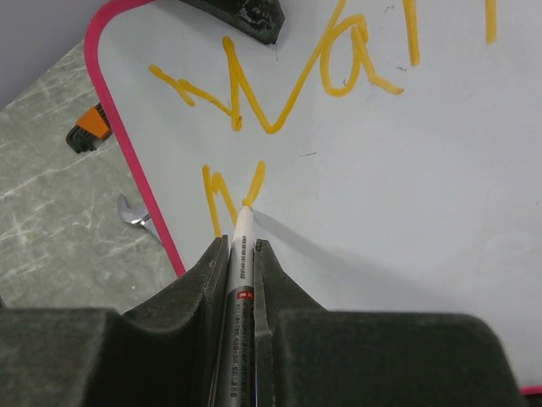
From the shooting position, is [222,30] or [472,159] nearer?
[222,30]

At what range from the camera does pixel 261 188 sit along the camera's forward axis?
186 millimetres

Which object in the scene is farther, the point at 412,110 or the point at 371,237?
the point at 371,237

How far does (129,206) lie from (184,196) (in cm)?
22.2

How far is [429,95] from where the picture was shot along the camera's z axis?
165 mm

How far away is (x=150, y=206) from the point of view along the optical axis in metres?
0.192

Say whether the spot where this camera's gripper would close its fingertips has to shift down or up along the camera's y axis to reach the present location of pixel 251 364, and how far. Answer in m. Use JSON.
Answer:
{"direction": "down", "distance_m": 0.022}

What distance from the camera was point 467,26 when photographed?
153mm

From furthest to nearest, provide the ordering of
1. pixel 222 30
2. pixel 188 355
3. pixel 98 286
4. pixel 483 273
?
pixel 98 286, pixel 483 273, pixel 222 30, pixel 188 355

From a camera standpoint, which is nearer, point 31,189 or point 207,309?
point 207,309

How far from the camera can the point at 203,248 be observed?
20.2cm

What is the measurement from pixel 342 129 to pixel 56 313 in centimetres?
15.6

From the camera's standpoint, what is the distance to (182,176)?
7.29 inches

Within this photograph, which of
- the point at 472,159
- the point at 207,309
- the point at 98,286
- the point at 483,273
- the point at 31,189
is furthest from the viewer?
the point at 31,189

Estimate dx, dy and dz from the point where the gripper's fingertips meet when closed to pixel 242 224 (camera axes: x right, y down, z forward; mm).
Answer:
(-1, -9, 12)

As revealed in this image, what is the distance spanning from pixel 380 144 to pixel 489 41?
0.060 m

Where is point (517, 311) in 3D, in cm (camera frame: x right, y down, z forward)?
(14.0, 6.1, 21.3)

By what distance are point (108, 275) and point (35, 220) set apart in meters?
0.127

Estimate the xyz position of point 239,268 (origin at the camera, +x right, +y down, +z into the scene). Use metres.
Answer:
(-0.011, 0.022, 0.127)

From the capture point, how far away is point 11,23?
0.468 metres

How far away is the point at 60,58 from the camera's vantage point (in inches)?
20.59

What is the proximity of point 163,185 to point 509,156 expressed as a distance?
0.168 metres

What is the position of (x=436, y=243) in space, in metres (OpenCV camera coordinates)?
(0.086, 0.021, 0.195)

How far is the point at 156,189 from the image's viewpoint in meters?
0.188

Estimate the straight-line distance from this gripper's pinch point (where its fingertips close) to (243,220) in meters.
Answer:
0.020

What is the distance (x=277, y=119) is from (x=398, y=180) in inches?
2.61

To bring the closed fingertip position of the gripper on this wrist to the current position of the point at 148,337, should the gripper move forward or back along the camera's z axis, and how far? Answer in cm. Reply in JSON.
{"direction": "back", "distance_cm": 10.7}
